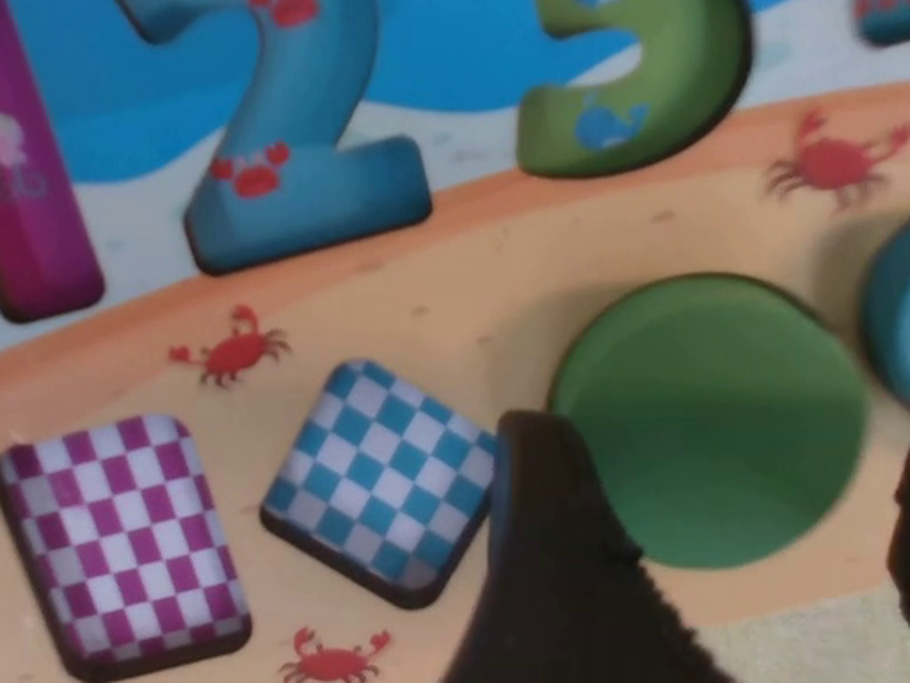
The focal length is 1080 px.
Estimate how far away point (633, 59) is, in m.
0.114
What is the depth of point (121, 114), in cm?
11.6
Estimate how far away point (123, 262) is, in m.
0.121
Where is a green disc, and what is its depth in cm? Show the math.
Position in the image: (713, 422)
Opposite edges: (640, 288), (798, 536)
Span in pixels = √((798 - 640)² + (536 - 288)²) = 294 px
Physical span ≈ 3.2 cm
Depth = focal length × physical span / span in pixels = 1080 × 3.2 / 294 = 11.8 cm
